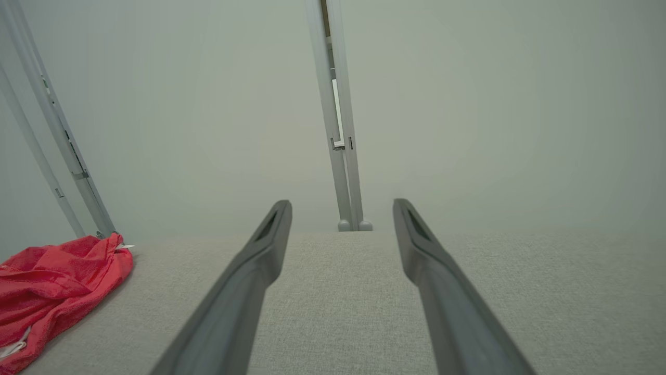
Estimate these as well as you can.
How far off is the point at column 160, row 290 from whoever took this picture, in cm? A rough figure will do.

Roughly 39 cm

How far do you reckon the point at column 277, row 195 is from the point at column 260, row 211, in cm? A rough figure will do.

Roughly 10 cm

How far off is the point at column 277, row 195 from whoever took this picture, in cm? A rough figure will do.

Roughly 84 cm

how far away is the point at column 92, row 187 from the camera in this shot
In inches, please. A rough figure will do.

Roughly 40 in

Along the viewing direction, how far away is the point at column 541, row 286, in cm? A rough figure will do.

Roughly 30 cm

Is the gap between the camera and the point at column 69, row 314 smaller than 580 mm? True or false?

True

